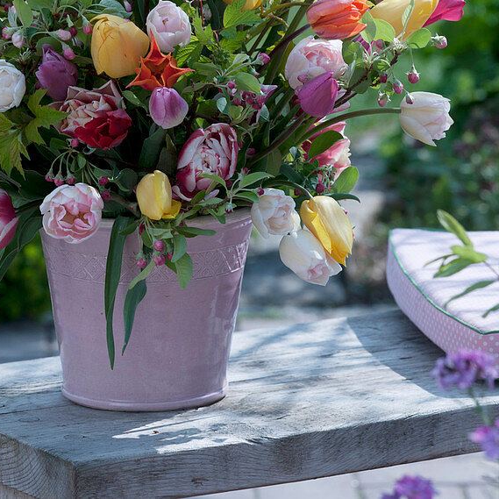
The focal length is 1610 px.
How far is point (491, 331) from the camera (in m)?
1.489
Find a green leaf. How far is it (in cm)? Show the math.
Location: (112, 276)
Edge pixels: (109, 363), (120, 215)
Span in pixels = sqrt((120 - 109)^2 + (363 - 215)^2) = 148 px
Actual span ≈ 12.6 cm
Distance = focal length * actual span / span in pixels = 1610 * 12.6 / 148 = 137.1 cm
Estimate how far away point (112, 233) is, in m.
1.359
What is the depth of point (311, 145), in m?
1.437
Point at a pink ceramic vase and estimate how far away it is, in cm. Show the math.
Location: (160, 322)
Edge pixels: (62, 356), (239, 283)
Span in pixels = sqrt((239 - 62)^2 + (356 - 283)^2) = 191 px
Actual span ≈ 17.1 cm
Distance = focal length * actual span / span in pixels = 1610 * 17.1 / 191 = 144.1 cm
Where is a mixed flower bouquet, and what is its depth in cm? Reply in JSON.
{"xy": [127, 61], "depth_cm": 128.9}
